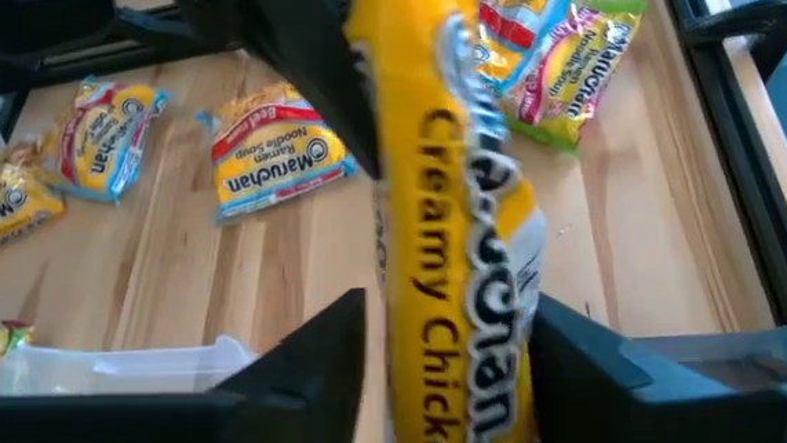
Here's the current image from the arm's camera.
Taking max over x of the image's centre point and the yellow Creamy Chicken noodle packet near column 3, row 203, which would be picked, the centre or the object?

the centre

Once the photo is flipped top to bottom, which side of the frame holds the yellow beef-flavour packet near column 93, row 144, left or right?

left

